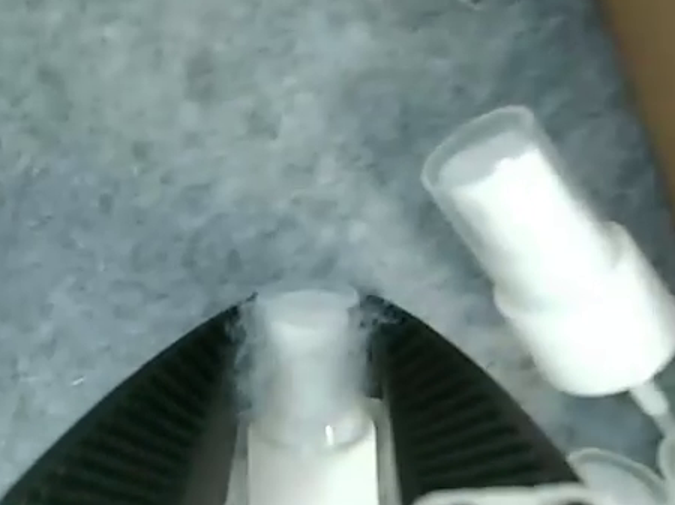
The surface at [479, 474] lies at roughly 0.091m from the camera.
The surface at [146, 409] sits 0.103m from the camera.
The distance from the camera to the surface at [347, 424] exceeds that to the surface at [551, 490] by 0.038m.
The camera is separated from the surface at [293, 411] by 0.122m.
